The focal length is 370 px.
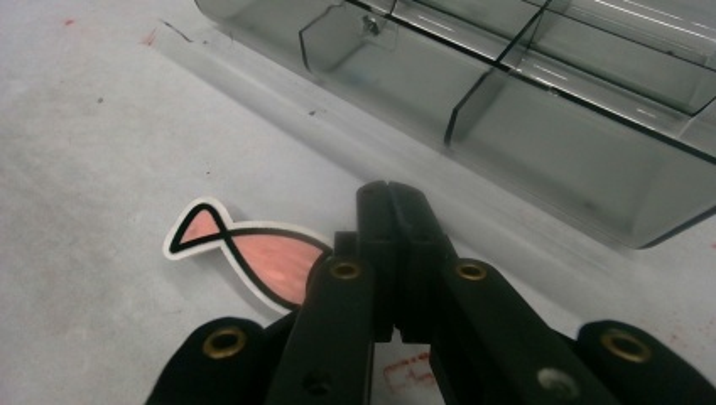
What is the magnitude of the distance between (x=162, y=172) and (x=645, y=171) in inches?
6.42

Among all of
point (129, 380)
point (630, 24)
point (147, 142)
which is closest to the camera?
point (129, 380)

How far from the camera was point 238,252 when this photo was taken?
0.343 feet

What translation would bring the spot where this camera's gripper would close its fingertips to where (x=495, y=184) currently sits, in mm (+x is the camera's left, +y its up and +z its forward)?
(-37, 12, 9)

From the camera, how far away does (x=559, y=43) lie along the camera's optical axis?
0.151 m

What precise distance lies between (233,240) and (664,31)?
0.191 m

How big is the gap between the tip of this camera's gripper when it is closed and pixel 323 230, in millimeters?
19

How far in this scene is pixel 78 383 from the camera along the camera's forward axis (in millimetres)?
93

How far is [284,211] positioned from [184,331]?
44mm

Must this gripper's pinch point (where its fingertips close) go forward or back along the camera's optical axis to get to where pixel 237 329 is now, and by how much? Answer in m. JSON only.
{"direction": "back", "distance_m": 0.054}

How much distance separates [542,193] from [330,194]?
2.72 inches

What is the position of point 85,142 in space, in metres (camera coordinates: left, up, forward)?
(0.099, 0.022, 0.133)

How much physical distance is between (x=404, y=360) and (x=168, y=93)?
132 mm

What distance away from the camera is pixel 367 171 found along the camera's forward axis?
125 millimetres

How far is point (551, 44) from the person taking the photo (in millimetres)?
151

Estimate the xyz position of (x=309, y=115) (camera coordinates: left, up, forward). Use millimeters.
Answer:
(18, 33, 138)

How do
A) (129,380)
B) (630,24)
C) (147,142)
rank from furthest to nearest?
(630,24), (147,142), (129,380)

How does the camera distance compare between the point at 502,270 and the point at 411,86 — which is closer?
the point at 502,270

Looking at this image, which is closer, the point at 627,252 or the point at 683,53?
the point at 627,252

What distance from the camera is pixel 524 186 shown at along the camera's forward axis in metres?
0.120

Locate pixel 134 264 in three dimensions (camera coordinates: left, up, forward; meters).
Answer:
(0.067, -0.019, 0.109)

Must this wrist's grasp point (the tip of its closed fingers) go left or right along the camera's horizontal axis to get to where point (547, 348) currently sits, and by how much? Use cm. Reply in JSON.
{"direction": "right", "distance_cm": 1.8}

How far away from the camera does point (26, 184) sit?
124 mm

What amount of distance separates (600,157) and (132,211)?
0.157m

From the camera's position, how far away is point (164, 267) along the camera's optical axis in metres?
0.109

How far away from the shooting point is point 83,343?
9.8 cm

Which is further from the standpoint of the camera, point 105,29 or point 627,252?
point 105,29
